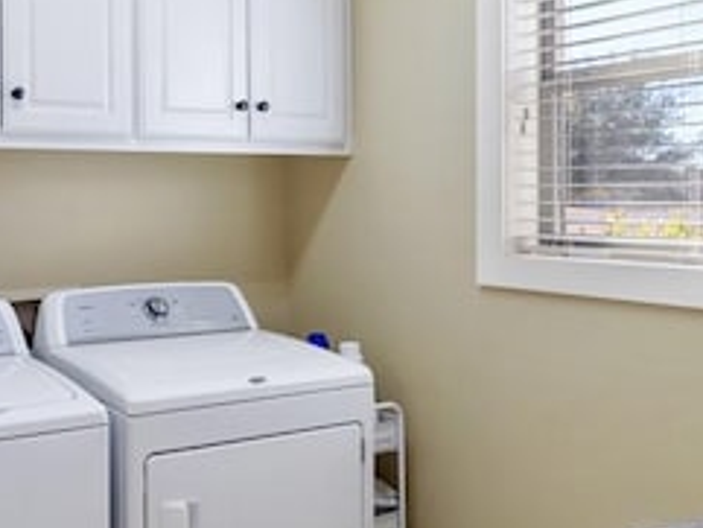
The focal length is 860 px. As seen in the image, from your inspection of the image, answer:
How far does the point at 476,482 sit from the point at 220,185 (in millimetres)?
1213

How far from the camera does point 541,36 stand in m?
2.29

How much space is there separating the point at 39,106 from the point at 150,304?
2.20 ft

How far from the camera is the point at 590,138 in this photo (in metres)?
2.22

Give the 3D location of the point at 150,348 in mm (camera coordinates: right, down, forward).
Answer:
(-544, 227, 2249)

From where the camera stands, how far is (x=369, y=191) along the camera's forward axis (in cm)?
270

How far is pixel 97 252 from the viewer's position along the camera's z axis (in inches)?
101

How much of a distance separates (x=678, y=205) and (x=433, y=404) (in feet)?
2.81

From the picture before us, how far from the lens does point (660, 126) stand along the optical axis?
2.08 metres

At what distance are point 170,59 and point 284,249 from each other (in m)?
0.96

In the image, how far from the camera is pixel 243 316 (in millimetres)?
2598

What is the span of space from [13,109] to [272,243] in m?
1.22

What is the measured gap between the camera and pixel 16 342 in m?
2.10

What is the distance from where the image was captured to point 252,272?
298 cm

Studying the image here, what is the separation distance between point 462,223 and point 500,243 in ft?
0.47

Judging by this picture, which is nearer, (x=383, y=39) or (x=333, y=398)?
(x=333, y=398)

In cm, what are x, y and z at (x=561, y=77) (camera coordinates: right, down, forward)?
(49, -46, 225)

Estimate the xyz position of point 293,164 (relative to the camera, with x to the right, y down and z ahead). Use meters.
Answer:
(-0.22, -0.35, 3.02)

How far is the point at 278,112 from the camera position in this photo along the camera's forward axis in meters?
2.54
